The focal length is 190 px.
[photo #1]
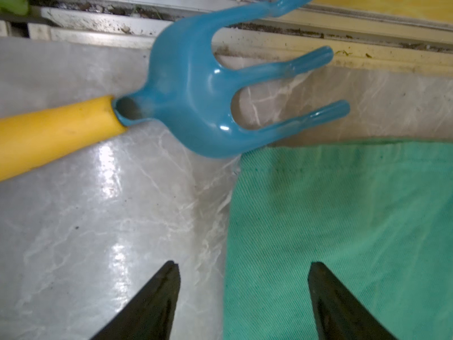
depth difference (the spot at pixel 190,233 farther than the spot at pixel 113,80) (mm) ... 21
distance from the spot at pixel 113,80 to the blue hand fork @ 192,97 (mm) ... 43
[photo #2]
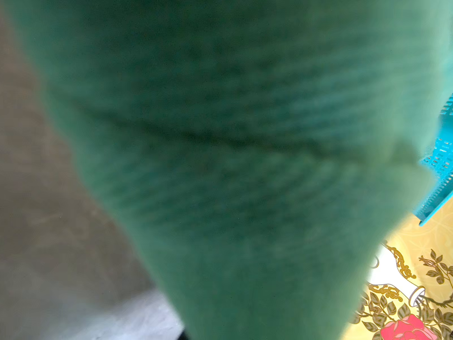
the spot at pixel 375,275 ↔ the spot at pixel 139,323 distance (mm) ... 821
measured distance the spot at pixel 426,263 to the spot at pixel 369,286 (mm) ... 182
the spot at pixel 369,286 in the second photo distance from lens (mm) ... 628
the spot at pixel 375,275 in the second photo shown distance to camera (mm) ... 626
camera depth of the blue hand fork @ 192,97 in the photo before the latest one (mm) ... 97
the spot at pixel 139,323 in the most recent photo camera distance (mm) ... 87
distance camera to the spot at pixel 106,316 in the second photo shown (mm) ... 75
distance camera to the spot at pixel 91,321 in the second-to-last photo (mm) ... 127
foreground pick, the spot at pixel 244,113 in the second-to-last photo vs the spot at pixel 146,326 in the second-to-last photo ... spot at pixel 146,326 in the second-to-last photo
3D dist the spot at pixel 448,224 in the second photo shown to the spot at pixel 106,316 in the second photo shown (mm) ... 883
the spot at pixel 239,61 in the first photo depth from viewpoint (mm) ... 106
